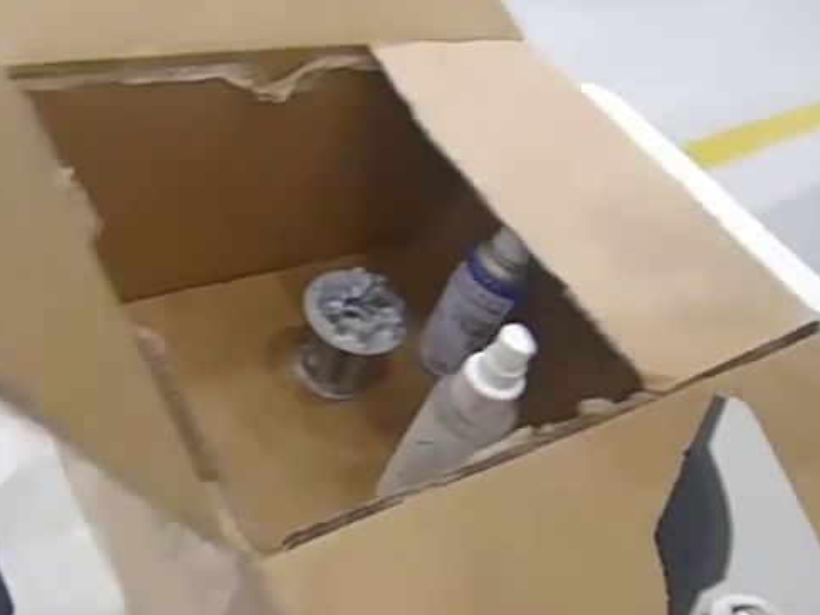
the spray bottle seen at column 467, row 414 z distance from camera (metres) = 0.34
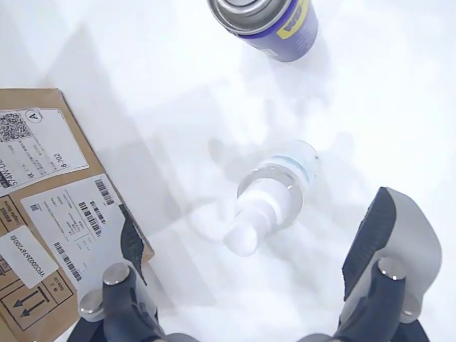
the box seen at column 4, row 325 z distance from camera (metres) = 0.16
